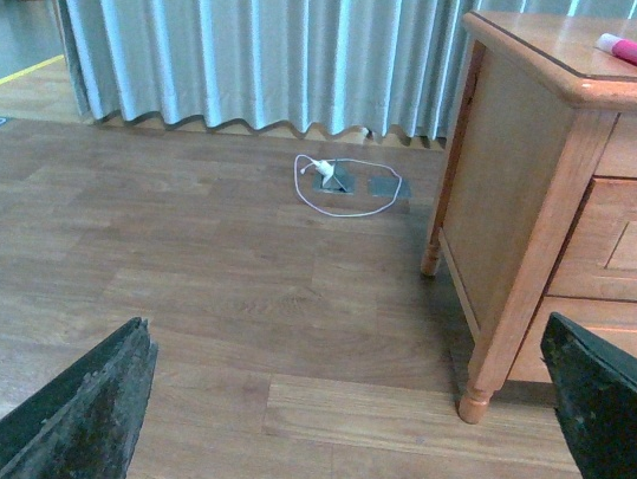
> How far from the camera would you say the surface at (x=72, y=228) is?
1065 millimetres
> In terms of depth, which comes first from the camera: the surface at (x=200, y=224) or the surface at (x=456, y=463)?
The surface at (x=456, y=463)
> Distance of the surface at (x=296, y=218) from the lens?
1183 millimetres
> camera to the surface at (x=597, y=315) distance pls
576 millimetres
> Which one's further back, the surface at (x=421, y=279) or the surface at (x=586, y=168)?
The surface at (x=421, y=279)
